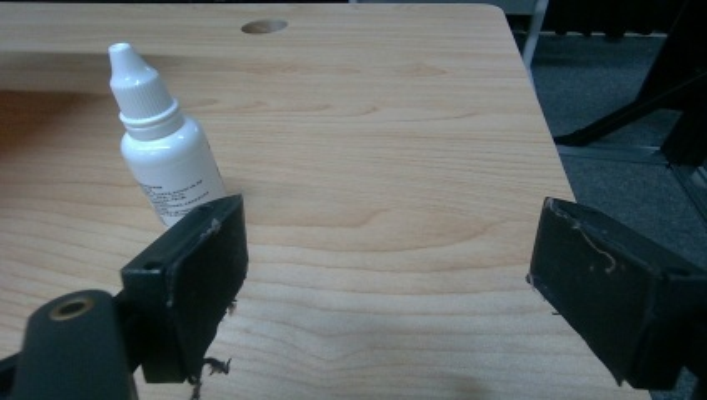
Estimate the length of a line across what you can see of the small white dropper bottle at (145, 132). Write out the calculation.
Physical span: about 2.7 cm
Edges: (120, 147), (181, 112)
Span in the image = sqrt((181 - 120)^2 + (147 - 112)^2) = 70 px
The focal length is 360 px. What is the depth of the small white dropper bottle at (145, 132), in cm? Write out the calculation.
Distance from the camera = focal length * physical span / span in the image = 360 * 2.7 / 70 = 13.9 cm
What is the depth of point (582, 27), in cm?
164.2
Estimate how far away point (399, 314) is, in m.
0.14
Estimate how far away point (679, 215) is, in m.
0.89
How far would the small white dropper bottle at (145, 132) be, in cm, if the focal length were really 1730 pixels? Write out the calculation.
Distance from the camera = focal length * physical span / span in the image = 1730 * 2.7 / 70 = 66.7 cm
